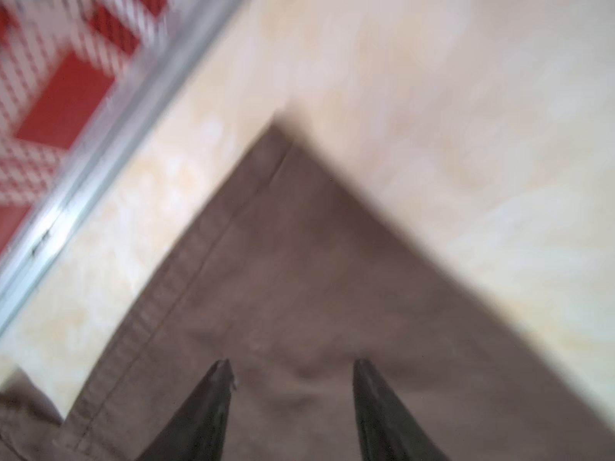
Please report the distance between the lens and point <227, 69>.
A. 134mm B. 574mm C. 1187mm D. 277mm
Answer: A
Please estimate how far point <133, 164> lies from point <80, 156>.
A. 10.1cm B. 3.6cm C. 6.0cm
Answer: A
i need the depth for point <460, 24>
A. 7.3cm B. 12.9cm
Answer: B
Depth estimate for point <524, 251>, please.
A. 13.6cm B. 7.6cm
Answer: A
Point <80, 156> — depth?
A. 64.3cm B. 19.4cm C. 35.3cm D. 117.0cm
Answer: B
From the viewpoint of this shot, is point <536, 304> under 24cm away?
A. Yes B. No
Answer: A
